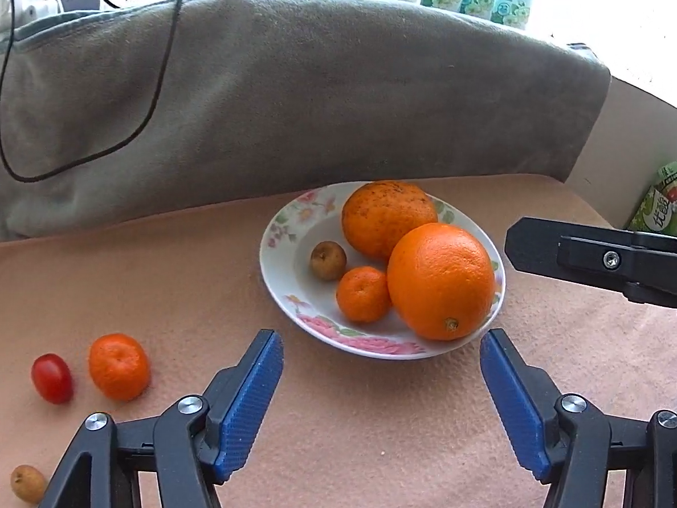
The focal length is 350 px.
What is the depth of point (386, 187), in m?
0.256
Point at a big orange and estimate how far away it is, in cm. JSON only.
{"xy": [440, 271], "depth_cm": 18.1}
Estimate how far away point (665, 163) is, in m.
0.572
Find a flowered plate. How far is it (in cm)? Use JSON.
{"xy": [310, 220], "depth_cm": 28.1}
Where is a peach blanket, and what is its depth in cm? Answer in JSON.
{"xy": [383, 485], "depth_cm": 15.3}
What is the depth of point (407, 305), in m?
0.191
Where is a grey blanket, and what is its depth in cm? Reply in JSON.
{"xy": [285, 91], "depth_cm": 23.5}
